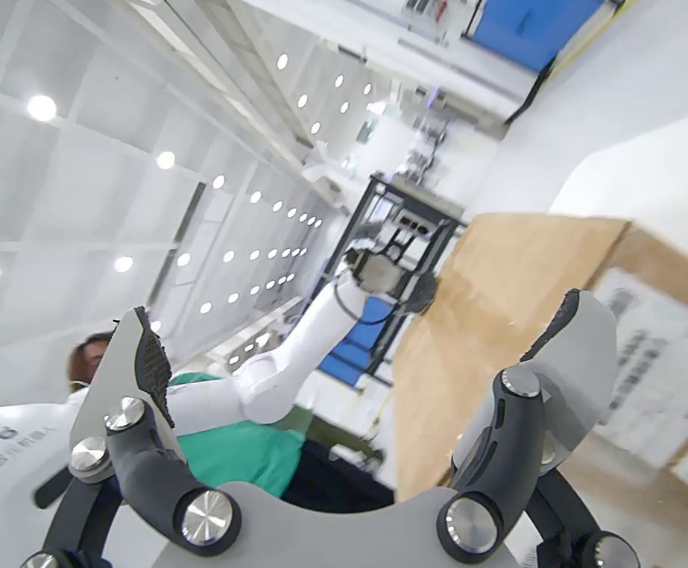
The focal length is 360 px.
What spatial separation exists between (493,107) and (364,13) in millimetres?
2031

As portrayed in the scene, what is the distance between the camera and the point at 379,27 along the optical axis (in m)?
4.174

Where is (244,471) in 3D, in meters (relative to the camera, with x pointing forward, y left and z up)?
(0.907, 0.262, -0.477)

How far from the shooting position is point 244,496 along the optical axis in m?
0.065

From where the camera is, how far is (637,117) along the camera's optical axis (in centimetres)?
175.2

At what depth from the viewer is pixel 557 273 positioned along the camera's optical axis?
213 mm

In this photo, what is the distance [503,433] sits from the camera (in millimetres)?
67

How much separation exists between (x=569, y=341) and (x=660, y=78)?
2499mm

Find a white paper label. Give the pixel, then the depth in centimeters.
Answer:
[678,356], 17.9 centimeters

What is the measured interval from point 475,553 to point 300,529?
28 mm

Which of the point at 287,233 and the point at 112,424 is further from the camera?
the point at 287,233

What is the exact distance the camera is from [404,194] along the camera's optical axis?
63.29 inches

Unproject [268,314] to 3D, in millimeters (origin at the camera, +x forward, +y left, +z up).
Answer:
(6572, 1464, -582)

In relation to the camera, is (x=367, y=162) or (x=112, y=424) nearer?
(x=112, y=424)

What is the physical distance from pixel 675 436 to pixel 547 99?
4470 mm

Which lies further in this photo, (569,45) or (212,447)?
(569,45)

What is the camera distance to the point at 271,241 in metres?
6.787

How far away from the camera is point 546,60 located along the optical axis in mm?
3958
